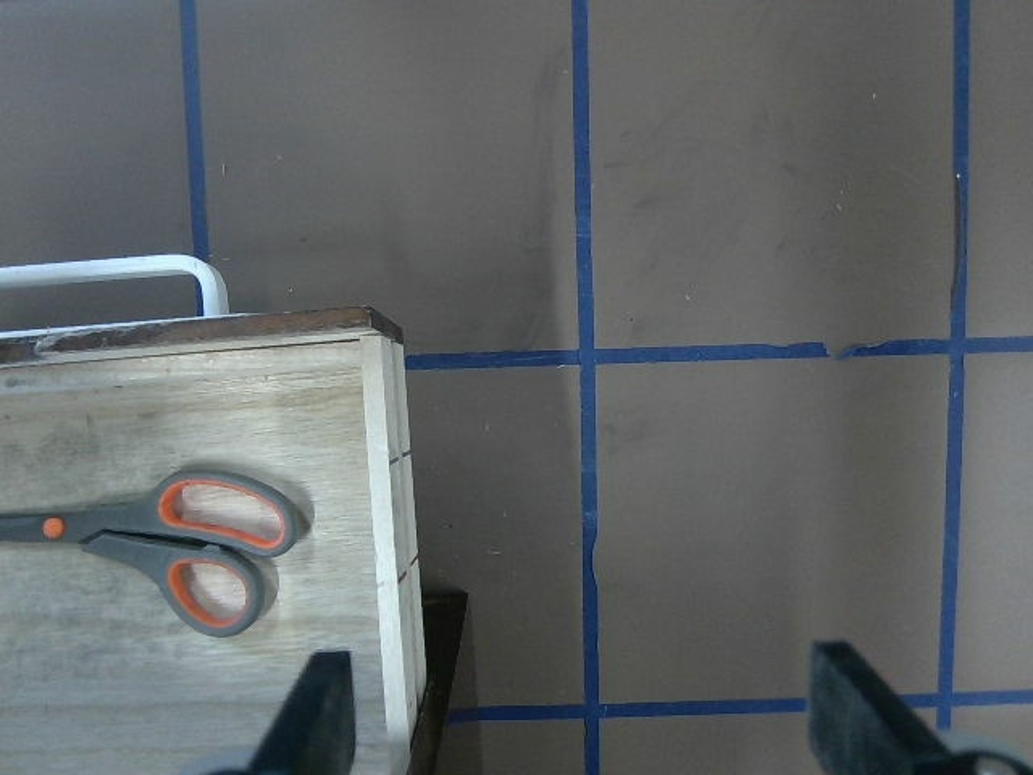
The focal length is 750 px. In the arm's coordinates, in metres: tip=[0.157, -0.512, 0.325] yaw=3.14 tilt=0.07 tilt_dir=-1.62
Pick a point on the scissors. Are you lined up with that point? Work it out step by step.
Scissors: pixel (191, 532)
Where the gripper would land: (541, 461)
Offset right in the image ≈ -0.173 m
Offset up in the image ≈ -0.014 m
Image right, in the arm's axes = (cos(yaw), sin(yaw)) = (cos(3.14), sin(3.14)) = (-1.000, 0.002)
Image up, in the arm's axes = (-sin(yaw), cos(yaw)) = (-0.002, -1.000)
Move = offset right * image right + offset up * image up = -0.173 * (-1.000, 0.002) + (-0.014) * (-0.002, -1.000) = (0.173, 0.014) m
Goal = tip + move = (0.157, -0.512) + (0.173, 0.014) = (0.330, -0.498) m
Distance to move = sqrt(0.173^2 + 0.014^2) = 0.174 m
Lined up (within 0.02 m)? 0.174 >= 0.02, so no
